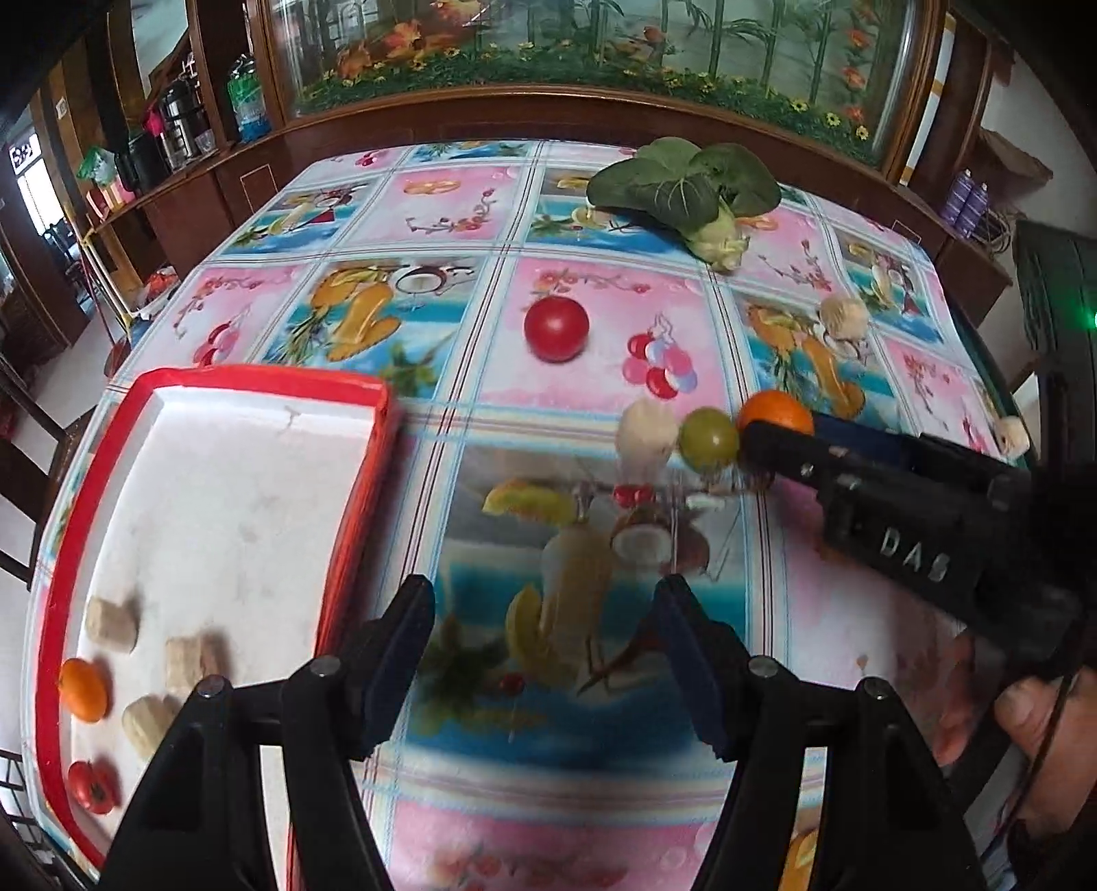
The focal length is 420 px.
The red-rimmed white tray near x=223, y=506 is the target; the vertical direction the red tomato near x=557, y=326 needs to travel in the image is down.
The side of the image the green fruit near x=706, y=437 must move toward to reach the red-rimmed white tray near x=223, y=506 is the left.
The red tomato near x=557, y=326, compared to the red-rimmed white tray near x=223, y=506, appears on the right side in the image.
